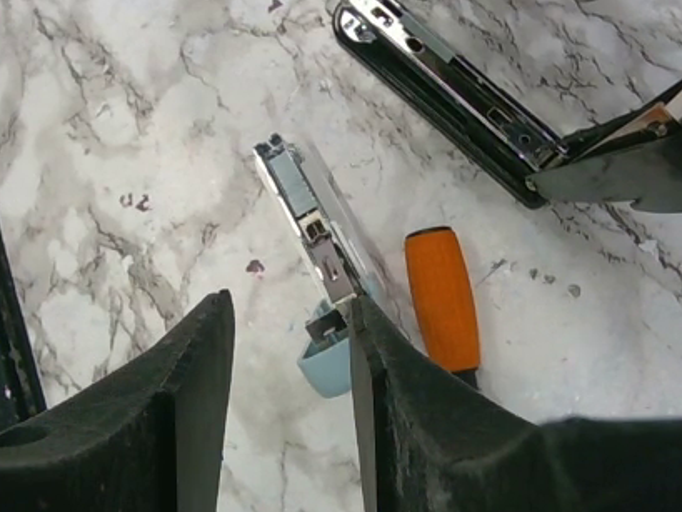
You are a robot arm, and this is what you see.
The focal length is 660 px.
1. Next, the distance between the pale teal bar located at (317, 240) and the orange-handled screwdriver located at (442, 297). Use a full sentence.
The Euclidean distance from the pale teal bar located at (317, 240) to the orange-handled screwdriver located at (442, 297) measures 6.3 cm.
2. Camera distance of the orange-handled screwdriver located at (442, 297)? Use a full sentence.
From where the picture was taken, the orange-handled screwdriver located at (442, 297) is about 28.9 cm away.
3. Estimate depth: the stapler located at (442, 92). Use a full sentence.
Looking through the camera, the stapler located at (442, 92) is about 31.8 cm away.
